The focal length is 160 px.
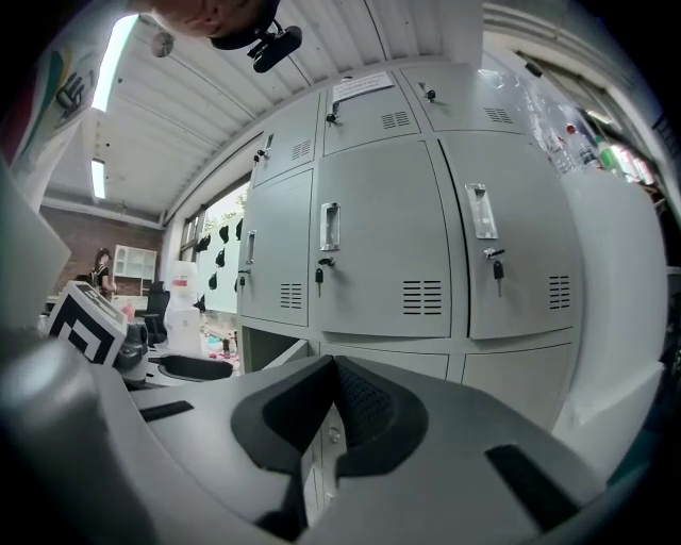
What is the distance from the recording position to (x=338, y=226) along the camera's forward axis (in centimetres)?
32.3

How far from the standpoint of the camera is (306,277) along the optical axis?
0.37 meters

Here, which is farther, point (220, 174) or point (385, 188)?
point (220, 174)

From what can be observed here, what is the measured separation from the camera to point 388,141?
0.31m

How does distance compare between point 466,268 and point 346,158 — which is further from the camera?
point 346,158

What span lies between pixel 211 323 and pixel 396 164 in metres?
2.79

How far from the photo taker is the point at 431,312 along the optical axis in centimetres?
25.0

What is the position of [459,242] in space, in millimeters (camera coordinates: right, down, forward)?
(217, -62, 239)

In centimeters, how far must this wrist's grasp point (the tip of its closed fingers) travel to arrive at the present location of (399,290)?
20.7

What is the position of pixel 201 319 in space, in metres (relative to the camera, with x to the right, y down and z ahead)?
(-2.003, 0.637, 1.964)

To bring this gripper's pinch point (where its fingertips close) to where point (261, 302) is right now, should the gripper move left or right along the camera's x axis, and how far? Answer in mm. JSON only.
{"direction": "left", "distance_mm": 201}

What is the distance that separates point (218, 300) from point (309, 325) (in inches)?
84.35

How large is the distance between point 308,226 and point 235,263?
1.76 m

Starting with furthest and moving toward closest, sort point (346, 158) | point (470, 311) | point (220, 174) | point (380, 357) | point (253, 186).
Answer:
point (220, 174), point (253, 186), point (346, 158), point (380, 357), point (470, 311)

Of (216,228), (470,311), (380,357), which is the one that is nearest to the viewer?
(470,311)

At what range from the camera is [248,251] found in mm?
471

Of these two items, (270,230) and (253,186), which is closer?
(270,230)

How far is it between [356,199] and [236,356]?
1682 millimetres

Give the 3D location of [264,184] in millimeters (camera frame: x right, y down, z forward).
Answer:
(-242, -316, 479)

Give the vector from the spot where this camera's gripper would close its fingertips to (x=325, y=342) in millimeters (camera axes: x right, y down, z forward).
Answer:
(-15, 87, 226)

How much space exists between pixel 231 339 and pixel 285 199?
4.873 ft

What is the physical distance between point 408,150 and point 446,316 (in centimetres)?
35.2

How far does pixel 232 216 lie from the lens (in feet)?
6.26

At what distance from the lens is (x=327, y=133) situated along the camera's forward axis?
39.1 centimetres

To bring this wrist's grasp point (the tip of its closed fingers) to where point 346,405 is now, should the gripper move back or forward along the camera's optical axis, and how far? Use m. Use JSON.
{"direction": "back", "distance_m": 0.021}

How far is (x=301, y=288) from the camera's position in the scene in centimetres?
37.1

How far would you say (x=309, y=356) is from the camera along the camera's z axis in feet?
1.13
